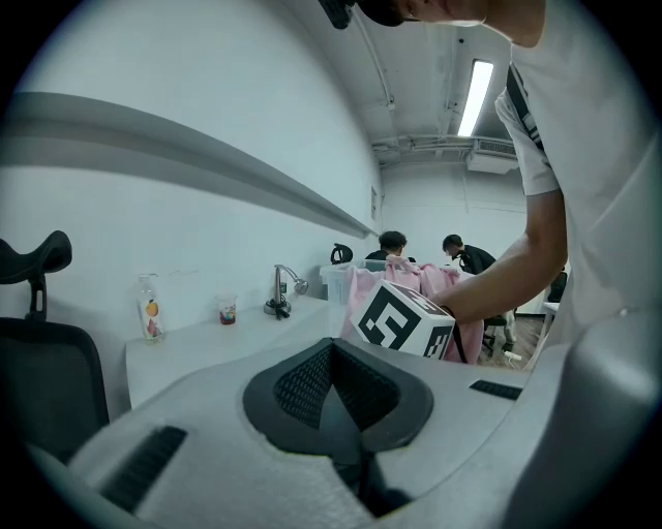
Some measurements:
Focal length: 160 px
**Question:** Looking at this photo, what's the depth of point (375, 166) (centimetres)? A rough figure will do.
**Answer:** 266cm

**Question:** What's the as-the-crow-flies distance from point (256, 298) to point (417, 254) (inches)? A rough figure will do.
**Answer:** 120in

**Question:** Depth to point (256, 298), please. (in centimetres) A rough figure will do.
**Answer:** 84cm

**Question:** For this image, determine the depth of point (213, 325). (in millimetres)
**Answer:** 555mm

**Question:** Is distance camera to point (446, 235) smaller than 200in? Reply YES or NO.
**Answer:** YES

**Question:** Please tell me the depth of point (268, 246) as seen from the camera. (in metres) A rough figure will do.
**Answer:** 0.90m

